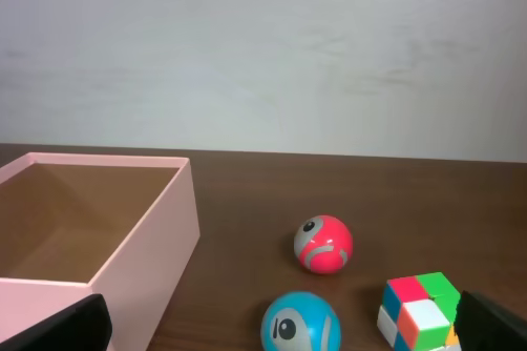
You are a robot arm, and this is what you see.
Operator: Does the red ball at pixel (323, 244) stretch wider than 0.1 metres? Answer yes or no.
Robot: no
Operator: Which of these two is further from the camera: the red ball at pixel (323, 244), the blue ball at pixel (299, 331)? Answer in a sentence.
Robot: Seen from the camera, of the red ball at pixel (323, 244) and the blue ball at pixel (299, 331) the further one is the red ball.
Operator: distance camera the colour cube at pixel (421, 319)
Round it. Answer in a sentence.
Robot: The camera sees the colour cube at pixel (421, 319) at a depth of 0.24 metres.
